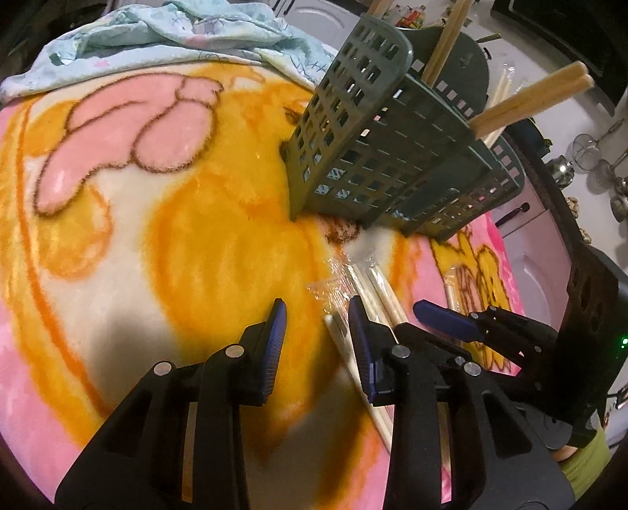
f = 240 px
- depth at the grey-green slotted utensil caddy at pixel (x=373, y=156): 116 mm
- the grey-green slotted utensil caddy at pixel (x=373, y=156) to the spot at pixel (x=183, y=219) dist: 105 mm
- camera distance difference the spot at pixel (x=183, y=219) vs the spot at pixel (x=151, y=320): 28 mm
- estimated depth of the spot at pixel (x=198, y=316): 99 mm
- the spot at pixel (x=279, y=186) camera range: 157 mm
